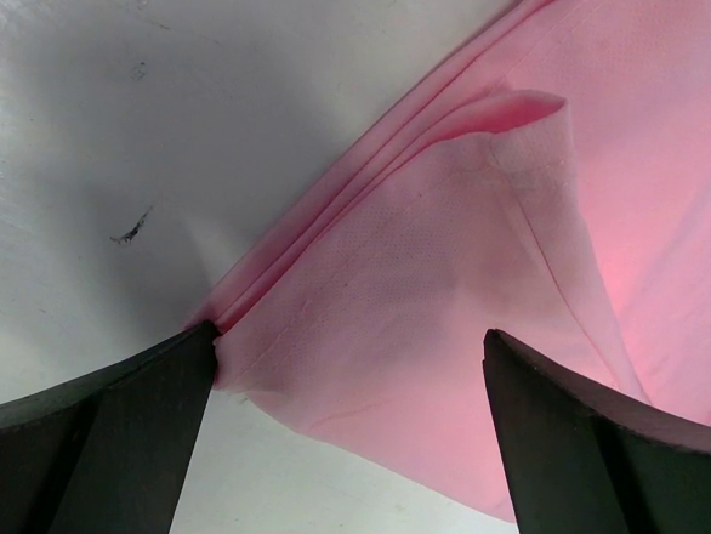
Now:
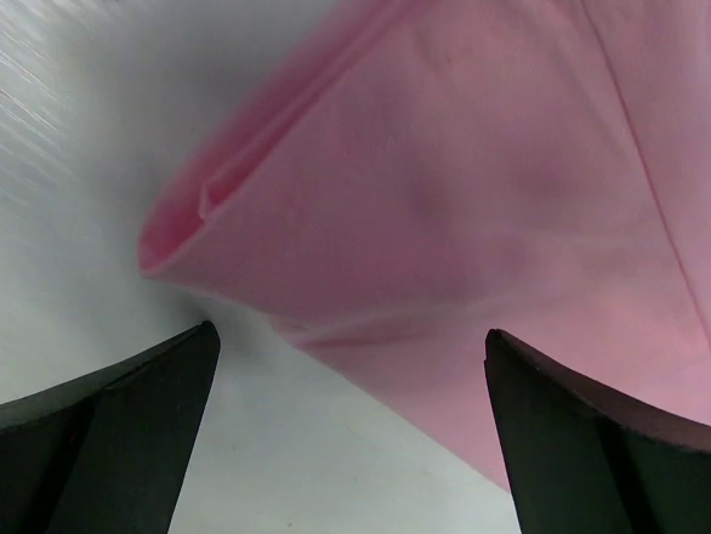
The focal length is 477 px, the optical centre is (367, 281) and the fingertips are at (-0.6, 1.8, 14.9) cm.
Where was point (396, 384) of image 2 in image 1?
[377, 441]
